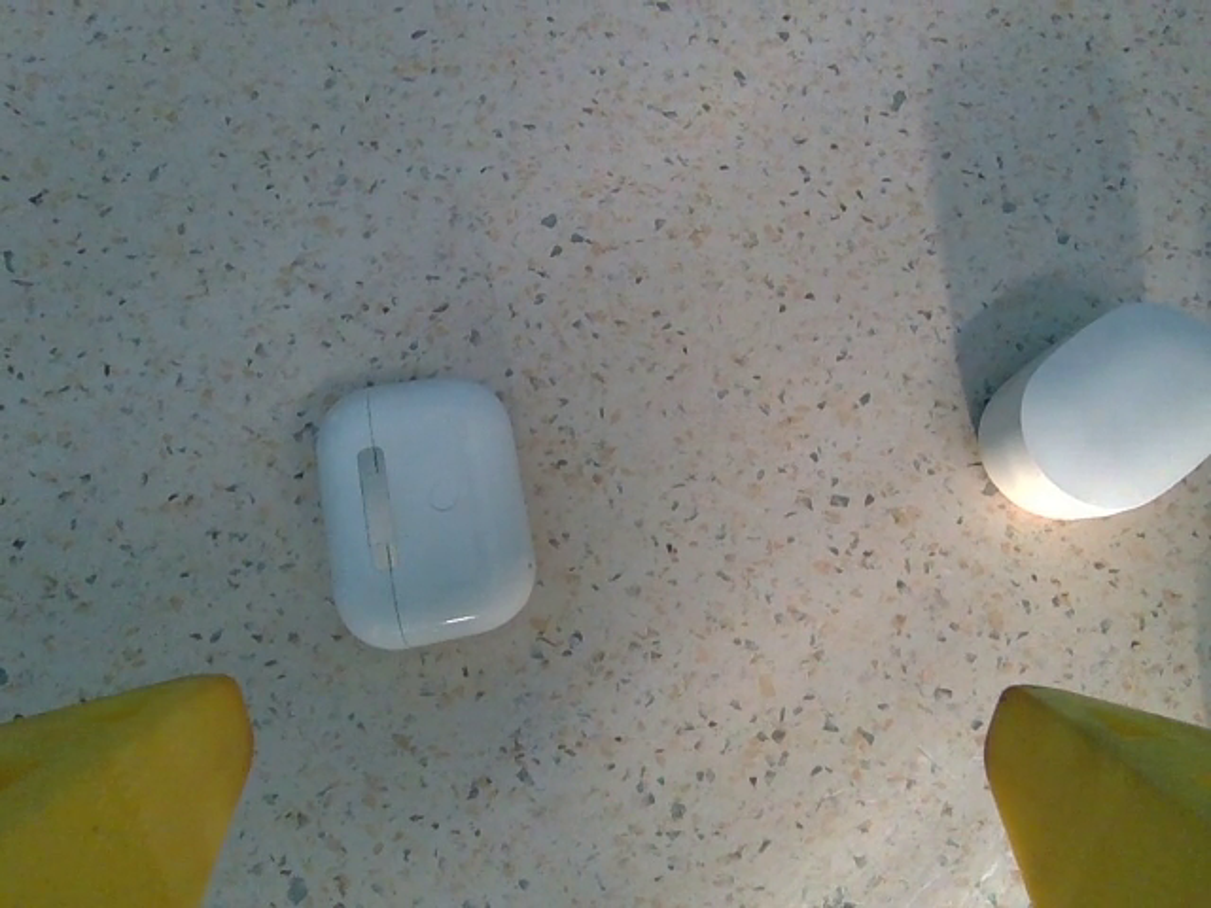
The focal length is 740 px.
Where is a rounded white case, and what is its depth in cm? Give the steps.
Location: (1109, 407)
Opposite edges: (1063, 343), (1159, 497)
Size in pixels = √((1159 − 1063)² + (497 − 343)²) = 181 px
True size ≈ 4.1 cm
Depth = focal length × true size ÷ size in pixels = 740 × 4.1 ÷ 181 = 16.8 cm
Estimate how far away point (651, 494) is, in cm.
18.4
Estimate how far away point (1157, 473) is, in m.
0.166
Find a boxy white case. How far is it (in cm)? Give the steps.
Location: (426, 511)
Opposite edges: (401, 382), (444, 639)
Size in pixels = √((444 − 401)² + (639 − 382)²) = 261 px
True size ≈ 5.8 cm
Depth = focal length × true size ÷ size in pixels = 740 × 5.8 ÷ 261 = 16.4 cm
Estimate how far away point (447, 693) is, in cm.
17.1
